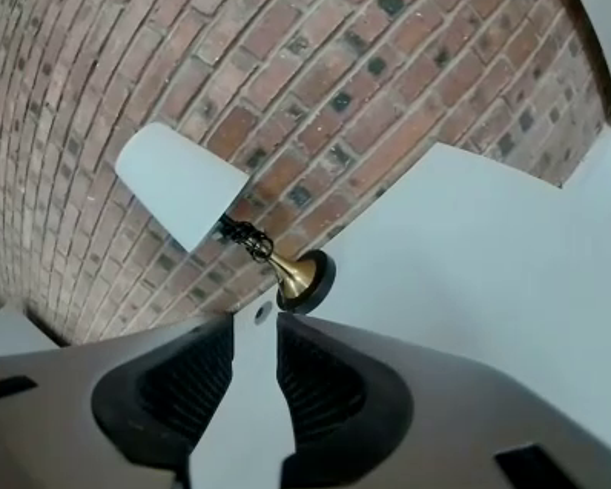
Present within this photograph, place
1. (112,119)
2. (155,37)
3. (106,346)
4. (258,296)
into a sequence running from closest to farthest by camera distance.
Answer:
(106,346), (155,37), (112,119), (258,296)

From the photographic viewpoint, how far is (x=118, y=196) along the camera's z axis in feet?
1.354

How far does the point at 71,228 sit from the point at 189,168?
541 mm

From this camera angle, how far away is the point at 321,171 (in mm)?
412

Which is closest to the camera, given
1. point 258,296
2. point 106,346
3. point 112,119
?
point 106,346

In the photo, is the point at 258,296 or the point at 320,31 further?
the point at 258,296

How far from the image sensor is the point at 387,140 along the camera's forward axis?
15.25 inches

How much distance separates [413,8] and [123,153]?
526 mm

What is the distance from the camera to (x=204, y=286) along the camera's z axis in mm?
560

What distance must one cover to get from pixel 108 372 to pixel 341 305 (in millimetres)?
332

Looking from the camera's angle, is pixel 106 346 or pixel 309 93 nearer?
pixel 106 346

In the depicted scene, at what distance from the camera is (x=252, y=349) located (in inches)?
17.51

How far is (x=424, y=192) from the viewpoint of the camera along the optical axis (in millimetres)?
355

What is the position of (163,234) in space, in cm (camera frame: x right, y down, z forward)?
(-32.5, -1.3, 47.2)

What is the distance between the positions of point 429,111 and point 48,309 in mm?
1575

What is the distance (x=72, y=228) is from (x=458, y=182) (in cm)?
88.6

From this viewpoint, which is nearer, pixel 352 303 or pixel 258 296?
pixel 352 303

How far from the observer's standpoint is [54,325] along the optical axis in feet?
2.516

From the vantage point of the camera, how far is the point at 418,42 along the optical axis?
11.69 inches

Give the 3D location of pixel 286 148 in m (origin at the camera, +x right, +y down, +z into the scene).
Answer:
(-0.030, -0.168, 0.385)

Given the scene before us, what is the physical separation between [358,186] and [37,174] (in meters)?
0.838

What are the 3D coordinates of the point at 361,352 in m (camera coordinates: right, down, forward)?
(0.020, 0.037, 0.080)

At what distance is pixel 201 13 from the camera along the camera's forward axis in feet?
0.789
